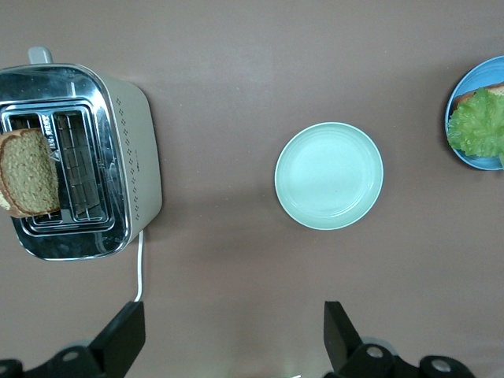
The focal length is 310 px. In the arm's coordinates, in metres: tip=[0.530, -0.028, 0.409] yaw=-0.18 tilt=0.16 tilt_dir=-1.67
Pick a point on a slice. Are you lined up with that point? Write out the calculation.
Slice: pixel (28, 183)
Where the gripper would land: (246, 171)
Gap right in the image: about -0.259 m
Gap up in the image: about 0.028 m (measured parallel to the ground, though from here the point appears below the landing spot)
Image right, in the arm's axes = (cos(yaw), sin(yaw)) = (cos(-0.18), sin(-0.18)) = (0.984, -0.179)
Image up, in the arm's axes = (-sin(yaw), cos(yaw)) = (0.179, 0.984)
Move = gap right * image right + gap up * image up = -0.259 * (0.984, -0.179) + 0.028 * (0.179, 0.984) = (-0.250, 0.074) m
New position = tip + move = (0.530, -0.028) + (-0.250, 0.074) = (0.280, 0.046) m
Length of the move = sqrt((-0.250)^2 + 0.074^2) = 0.261 m
Lined up (within 0.02 m)? 0.261 >= 0.02, so no
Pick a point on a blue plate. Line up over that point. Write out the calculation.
Blue plate: pixel (329, 165)
Where the gripper would land: (246, 171)
Gap right in the image: about 0.155 m
Gap up in the image: about 0.010 m
Image right, in the arm's axes = (cos(yaw), sin(yaw)) = (cos(-0.18), sin(-0.18)) = (0.984, -0.179)
Image up, in the arm's axes = (-sin(yaw), cos(yaw)) = (0.179, 0.984)
Move = gap right * image right + gap up * image up = 0.155 * (0.984, -0.179) + 0.010 * (0.179, 0.984) = (0.154, -0.018) m
New position = tip + move = (0.530, -0.028) + (0.154, -0.018) = (0.684, -0.046) m
Length of the move = sqrt(0.154^2 + (-0.018)^2) = 0.155 m
Lined up before the move (within 0.02 m)? 0.155 >= 0.02, so no
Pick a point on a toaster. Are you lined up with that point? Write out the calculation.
Toaster: pixel (93, 117)
Where the gripper would land: (246, 171)
Gap right in the image: about -0.180 m
Gap up in the image: about 0.102 m
Image right, in the arm's axes = (cos(yaw), sin(yaw)) = (cos(-0.18), sin(-0.18)) = (0.984, -0.179)
Image up, in the arm's axes = (-sin(yaw), cos(yaw)) = (0.179, 0.984)
Move = gap right * image right + gap up * image up = -0.180 * (0.984, -0.179) + 0.102 * (0.179, 0.984) = (-0.159, 0.133) m
New position = tip + move = (0.530, -0.028) + (-0.159, 0.133) = (0.371, 0.105) m
Length of the move = sqrt((-0.159)^2 + 0.133^2) = 0.207 m
Lined up (within 0.02 m)? 0.207 >= 0.02, so no
